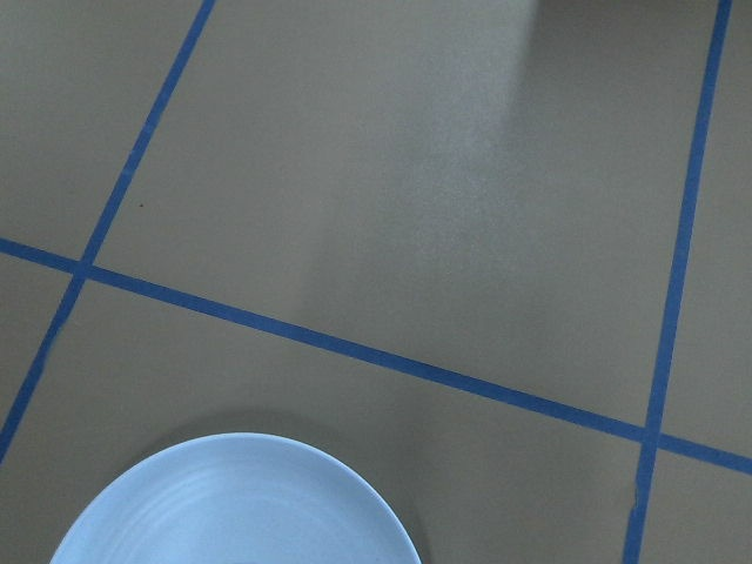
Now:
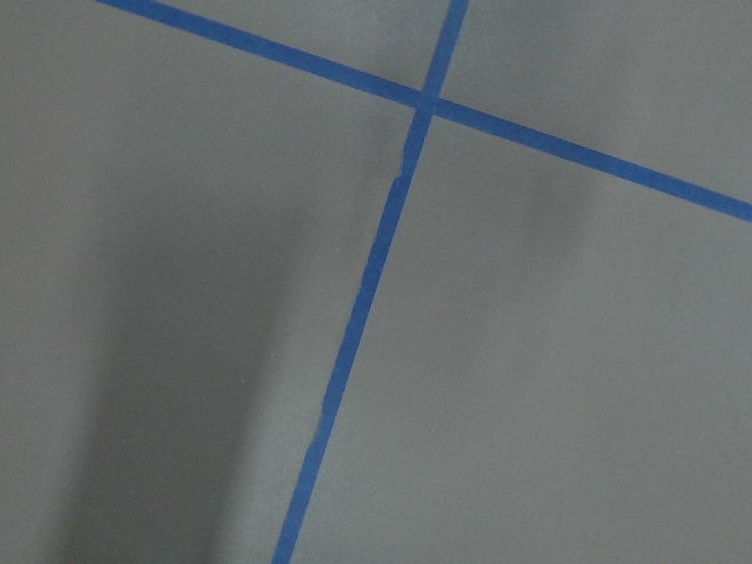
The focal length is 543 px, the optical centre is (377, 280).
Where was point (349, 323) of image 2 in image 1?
out of view
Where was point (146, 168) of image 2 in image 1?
[415, 505]
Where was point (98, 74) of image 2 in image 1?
[375, 425]
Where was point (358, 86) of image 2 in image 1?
[588, 424]
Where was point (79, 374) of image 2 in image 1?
out of view
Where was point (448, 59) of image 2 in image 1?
[661, 398]
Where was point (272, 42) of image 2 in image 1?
[513, 392]
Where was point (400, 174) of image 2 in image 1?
[633, 502]
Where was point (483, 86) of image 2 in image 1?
[694, 419]
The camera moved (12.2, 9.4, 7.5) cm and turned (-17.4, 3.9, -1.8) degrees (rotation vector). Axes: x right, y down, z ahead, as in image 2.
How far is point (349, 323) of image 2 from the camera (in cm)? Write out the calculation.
Same point in image 1: out of view, so can't triangulate
Estimated depth ≈ 30.8 cm
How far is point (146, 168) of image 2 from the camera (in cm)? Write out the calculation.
Same point in image 1: (415, 505)
Lens distortion: small
With the camera's turn undone = (415, 505) rotated by (17.4, -3.9, 1.8) degrees = (372, 329)
Shift in x = 372 - 146 = 226 px
Pixels from centre = 372 - 377 = -5 px
Depth = (focal length * move right - pixels from centre * move ahead) / shift = (543 * 12.2 - (-5) * 7.5) / 226 = (6624.6 - (-37.5)) / 226 = 6662.1 / 226 = 29.5 cm
